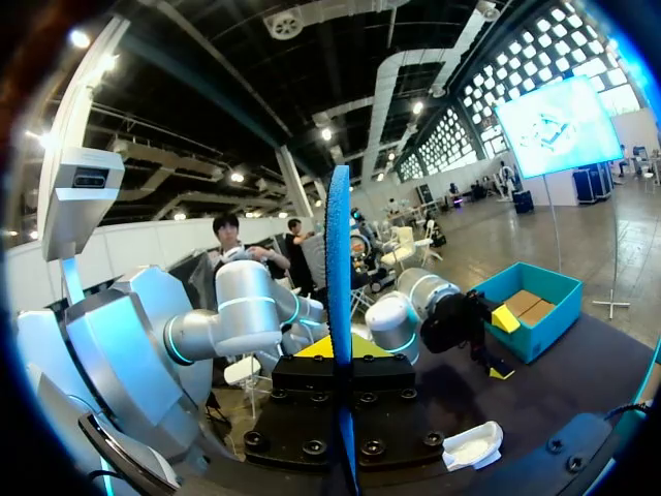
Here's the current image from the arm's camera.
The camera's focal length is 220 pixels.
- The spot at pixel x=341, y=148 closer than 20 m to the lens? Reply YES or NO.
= YES.
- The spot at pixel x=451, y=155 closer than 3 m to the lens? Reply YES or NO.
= NO.
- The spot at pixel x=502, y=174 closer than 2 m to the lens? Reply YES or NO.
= NO.
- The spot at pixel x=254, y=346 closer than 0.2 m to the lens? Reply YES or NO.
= NO.
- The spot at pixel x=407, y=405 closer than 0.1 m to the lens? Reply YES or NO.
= YES.
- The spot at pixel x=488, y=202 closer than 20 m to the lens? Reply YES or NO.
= YES.
